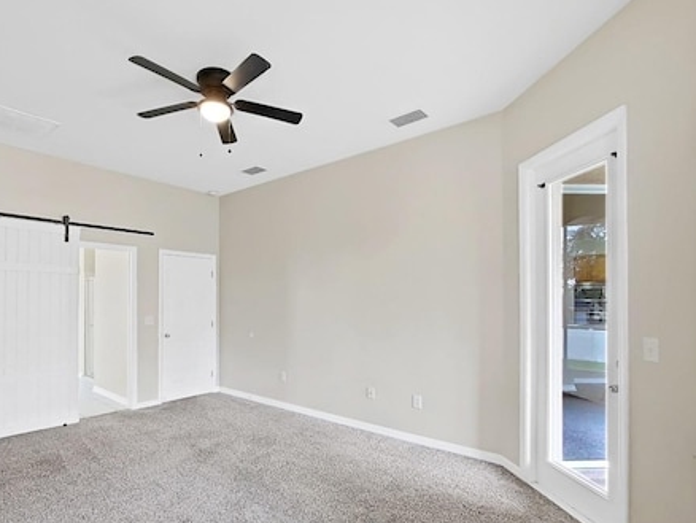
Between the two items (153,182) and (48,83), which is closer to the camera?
(48,83)

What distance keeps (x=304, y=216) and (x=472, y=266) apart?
2120 mm

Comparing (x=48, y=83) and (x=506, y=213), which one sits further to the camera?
(x=506, y=213)

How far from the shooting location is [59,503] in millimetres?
2248

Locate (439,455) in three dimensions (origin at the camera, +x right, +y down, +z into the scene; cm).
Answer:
(78, 174, 355)

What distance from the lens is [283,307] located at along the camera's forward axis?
5.01 m

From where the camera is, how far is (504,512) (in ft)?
8.60

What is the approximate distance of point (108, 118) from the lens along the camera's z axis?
10.7 ft

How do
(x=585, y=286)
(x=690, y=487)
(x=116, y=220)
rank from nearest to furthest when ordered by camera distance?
(x=690, y=487) < (x=585, y=286) < (x=116, y=220)

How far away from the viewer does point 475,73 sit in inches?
122

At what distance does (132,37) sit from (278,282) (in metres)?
3.22

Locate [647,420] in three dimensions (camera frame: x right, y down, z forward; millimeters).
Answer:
(1492, 830, 2238)

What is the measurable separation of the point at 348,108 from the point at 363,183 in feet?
3.61

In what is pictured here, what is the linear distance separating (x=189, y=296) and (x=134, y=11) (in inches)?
151

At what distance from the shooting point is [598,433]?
2749mm

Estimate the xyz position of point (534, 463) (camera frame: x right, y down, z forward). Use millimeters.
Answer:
(1340, 1509, 3068)

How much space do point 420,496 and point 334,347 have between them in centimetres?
199

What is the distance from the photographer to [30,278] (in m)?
3.69

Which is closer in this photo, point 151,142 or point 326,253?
point 151,142

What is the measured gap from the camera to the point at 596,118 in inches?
107

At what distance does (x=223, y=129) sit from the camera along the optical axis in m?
2.85

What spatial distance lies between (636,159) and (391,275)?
2149 mm

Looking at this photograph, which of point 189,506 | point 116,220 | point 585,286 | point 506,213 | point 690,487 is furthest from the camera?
point 116,220
